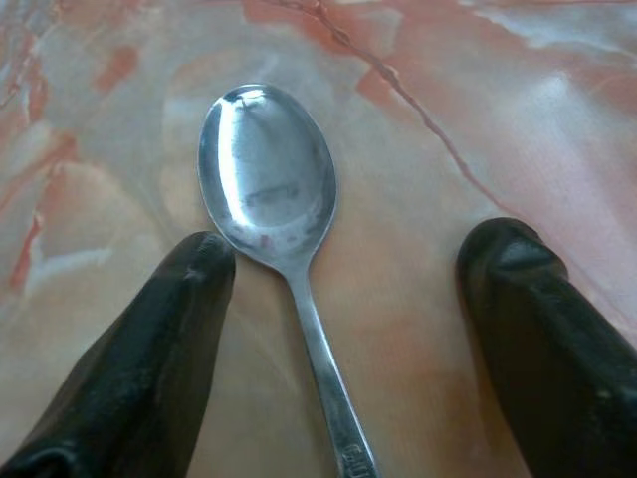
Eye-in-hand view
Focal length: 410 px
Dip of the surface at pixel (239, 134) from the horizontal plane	6°
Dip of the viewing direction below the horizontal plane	61°
